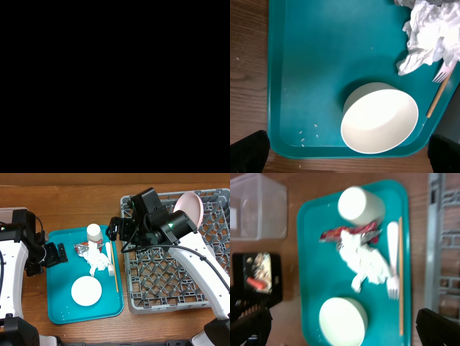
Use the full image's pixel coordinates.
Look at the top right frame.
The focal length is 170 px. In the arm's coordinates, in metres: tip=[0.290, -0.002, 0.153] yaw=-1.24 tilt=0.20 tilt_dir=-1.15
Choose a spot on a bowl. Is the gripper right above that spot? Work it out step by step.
Bowl: pixel (380, 118)
Where the gripper would land: (327, 56)
Gap right in the image: about 0.090 m
Gap up in the image: about -0.118 m
Image right, in the arm's axes = (cos(yaw), sin(yaw)) = (cos(-1.24), sin(-1.24)) = (0.325, -0.946)
Image up, in the arm's axes = (-sin(yaw), cos(yaw)) = (0.946, 0.325)
Move = gap right * image right + gap up * image up = 0.090 * (0.325, -0.946) + (-0.118) * (0.946, 0.325) = (-0.082, -0.123) m
Target = tip + move = (0.290, -0.002) + (-0.082, -0.123) = (0.208, -0.125) m
Length of the move = sqrt((-0.082)^2 + (-0.123)^2) = 0.148 m
Lined up (within 0.02 m)? 0.148 >= 0.02, so no
